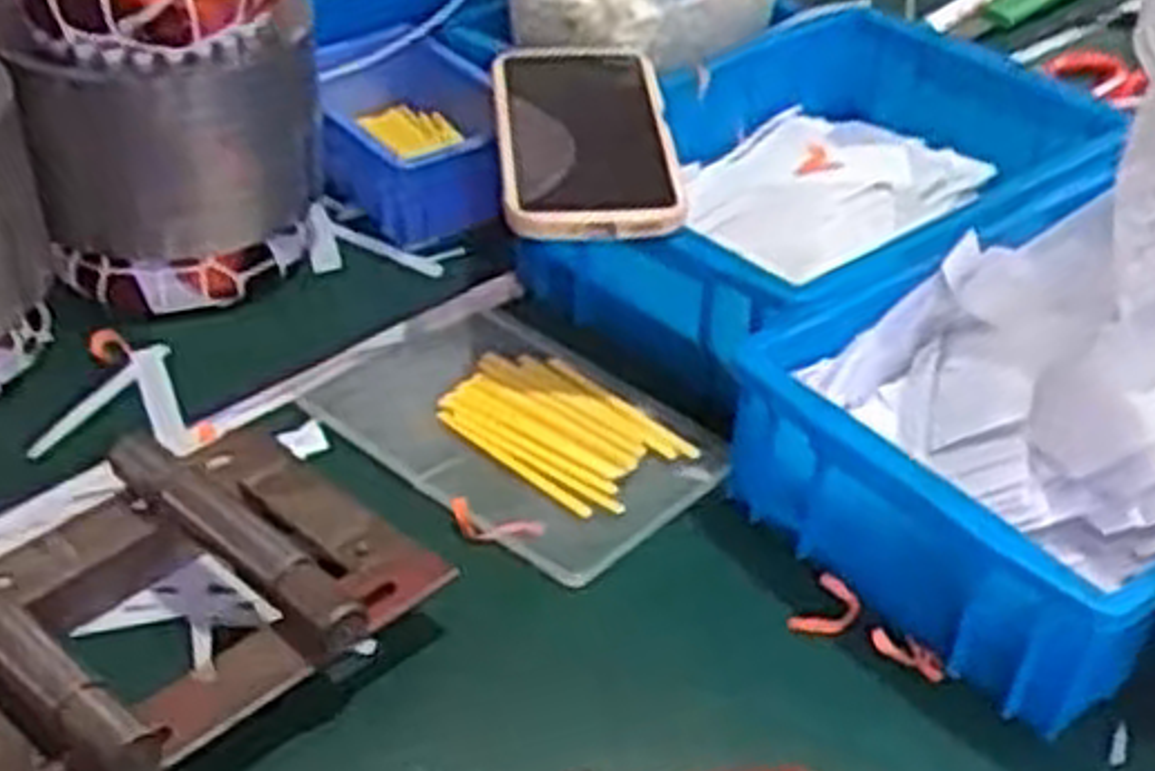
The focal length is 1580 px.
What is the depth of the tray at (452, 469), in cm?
73.9
